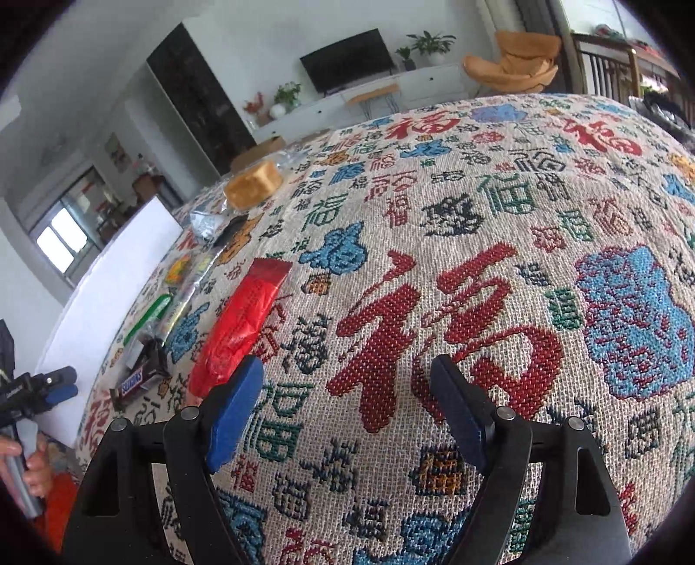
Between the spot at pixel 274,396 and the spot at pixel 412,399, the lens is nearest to the spot at pixel 412,399.
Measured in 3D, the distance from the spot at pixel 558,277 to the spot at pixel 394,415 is 4.6 inches.
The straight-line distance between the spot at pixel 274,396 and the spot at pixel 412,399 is 3.1 inches.
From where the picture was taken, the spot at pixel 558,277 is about 4.5 inches away.
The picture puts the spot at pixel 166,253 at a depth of 17.2 inches.
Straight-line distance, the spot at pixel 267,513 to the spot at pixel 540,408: 5.3 inches.
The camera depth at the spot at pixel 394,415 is 4.4 inches.
